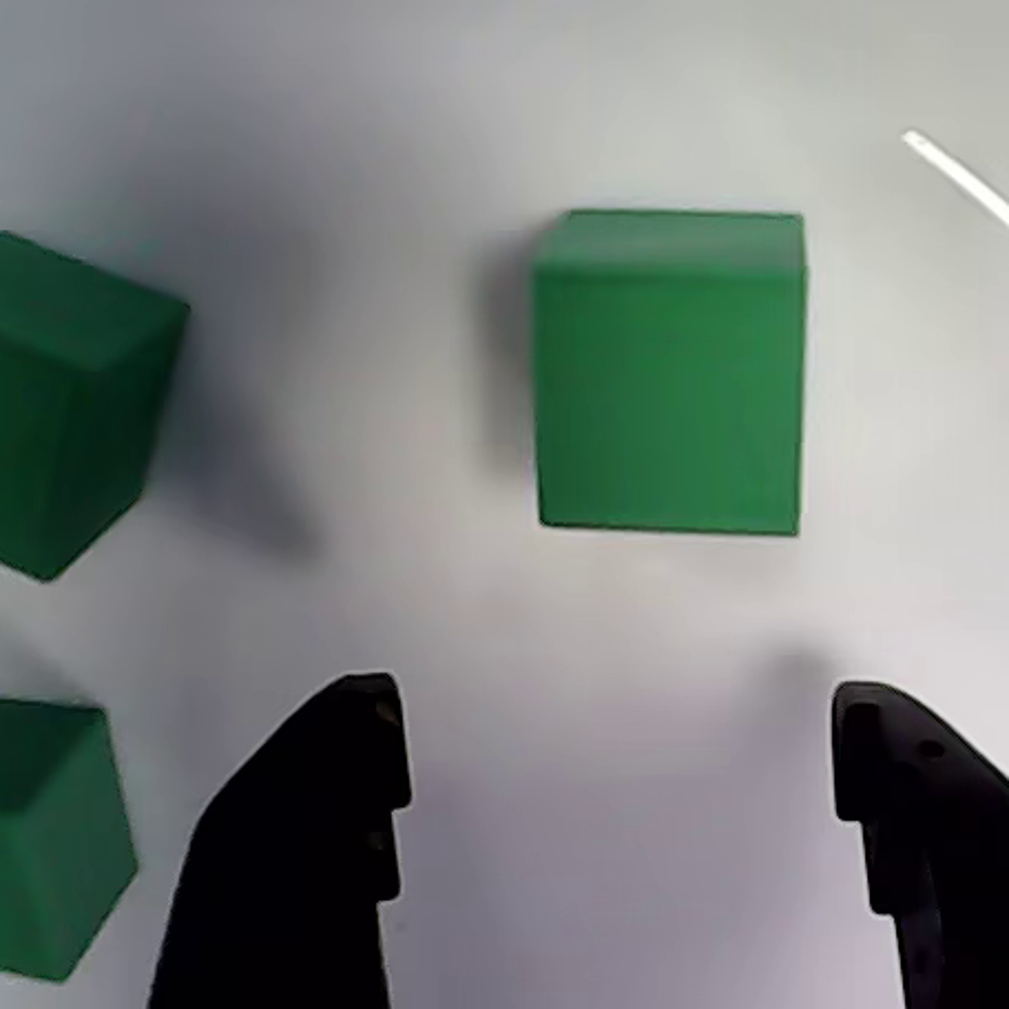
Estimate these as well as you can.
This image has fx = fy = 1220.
open gripper how much for the cube at (669,368)? [millimeters] Roughly is fine. Number only.
20

Which one is more in the foreground, the plate at (985,569) or the cube at (669,368)?
cube

